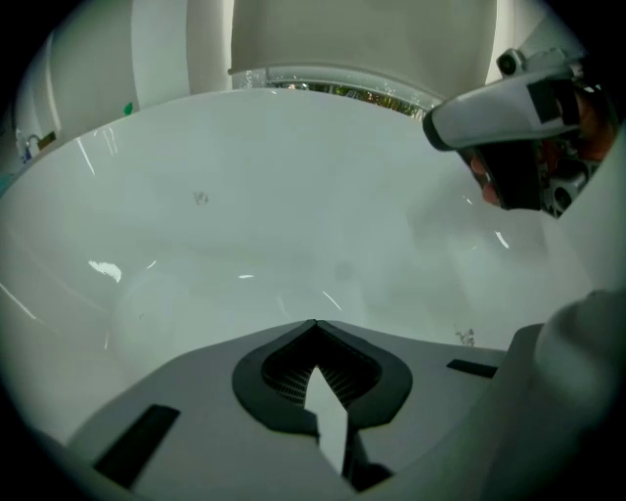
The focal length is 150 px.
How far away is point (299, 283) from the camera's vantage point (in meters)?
0.35

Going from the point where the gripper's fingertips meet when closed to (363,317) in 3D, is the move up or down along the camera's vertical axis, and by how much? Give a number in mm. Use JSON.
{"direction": "down", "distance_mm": 107}

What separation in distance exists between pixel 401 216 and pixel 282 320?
360mm

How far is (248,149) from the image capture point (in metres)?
0.21

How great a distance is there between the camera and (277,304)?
35.6 cm

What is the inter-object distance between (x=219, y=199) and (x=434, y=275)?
1.603 feet

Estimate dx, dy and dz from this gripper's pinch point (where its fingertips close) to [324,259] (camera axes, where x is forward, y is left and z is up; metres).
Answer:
(0.228, -0.013, 0.034)

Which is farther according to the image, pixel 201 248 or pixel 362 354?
pixel 201 248

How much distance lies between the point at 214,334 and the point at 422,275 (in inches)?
20.62

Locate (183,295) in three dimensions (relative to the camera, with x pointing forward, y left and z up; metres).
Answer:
(0.330, 0.375, -0.124)

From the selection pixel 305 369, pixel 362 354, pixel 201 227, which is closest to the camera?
pixel 362 354

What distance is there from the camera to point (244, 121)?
0.594ft

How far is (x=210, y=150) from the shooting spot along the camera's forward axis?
20.5 centimetres

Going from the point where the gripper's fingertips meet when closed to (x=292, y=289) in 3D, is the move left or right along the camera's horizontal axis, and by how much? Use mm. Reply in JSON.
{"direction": "left", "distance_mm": 63}

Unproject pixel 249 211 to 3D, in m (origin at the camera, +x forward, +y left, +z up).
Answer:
(0.301, 0.142, 0.087)

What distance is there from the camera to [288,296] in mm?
357

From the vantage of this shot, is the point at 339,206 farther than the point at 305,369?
Yes

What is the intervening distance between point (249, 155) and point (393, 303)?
0.42 metres

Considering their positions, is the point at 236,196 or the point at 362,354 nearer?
the point at 362,354

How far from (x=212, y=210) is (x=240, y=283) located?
0.649 feet

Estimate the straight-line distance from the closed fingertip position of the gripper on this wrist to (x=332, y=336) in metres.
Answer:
0.03

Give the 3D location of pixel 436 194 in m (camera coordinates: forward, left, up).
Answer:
(0.219, -0.226, 0.107)

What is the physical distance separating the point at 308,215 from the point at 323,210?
1.29 inches

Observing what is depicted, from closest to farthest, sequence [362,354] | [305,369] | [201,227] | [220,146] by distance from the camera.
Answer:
[362,354] → [305,369] → [220,146] → [201,227]

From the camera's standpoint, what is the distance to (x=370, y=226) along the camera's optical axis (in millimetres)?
288

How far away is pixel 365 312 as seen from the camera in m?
0.33

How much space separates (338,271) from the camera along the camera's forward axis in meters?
0.34
